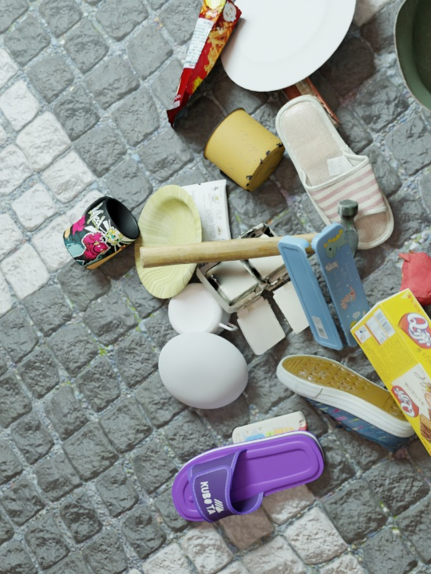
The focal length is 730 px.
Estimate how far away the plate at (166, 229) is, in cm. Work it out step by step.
Opposite edges: (175, 184), (162, 298)
True size across the view ≈ 18.9 cm
Apparent size = √((175 - 162)² + (298 - 184)²) = 115 px
Distance = focal length · true size / apparent size = 730 · 18.9 / 115 = 120.0 cm
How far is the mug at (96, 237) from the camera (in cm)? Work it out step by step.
Opposite edges: (69, 254), (130, 211)
True size across the view ≈ 12.7 cm
Apparent size = √((130 - 69)² + (254 - 211)²) = 75 px
Distance = focal length · true size / apparent size = 730 · 12.7 / 75 = 123.6 cm
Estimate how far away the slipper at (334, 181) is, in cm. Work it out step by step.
Opposite edges: (297, 96), (373, 247)
True size across the view ≈ 26.0 cm
Apparent size = √((373 - 297)² + (247 - 96)²) = 169 px
Distance = focal length · true size / apparent size = 730 · 26.0 / 169 = 112.3 cm
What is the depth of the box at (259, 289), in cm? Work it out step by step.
Opposite edges: (240, 236), (306, 327)
True size across the view ≈ 18.0 cm
Apparent size = √((306 - 240)² + (327 - 236)²) = 112 px
Distance = focal length · true size / apparent size = 730 · 18.0 / 112 = 117.3 cm
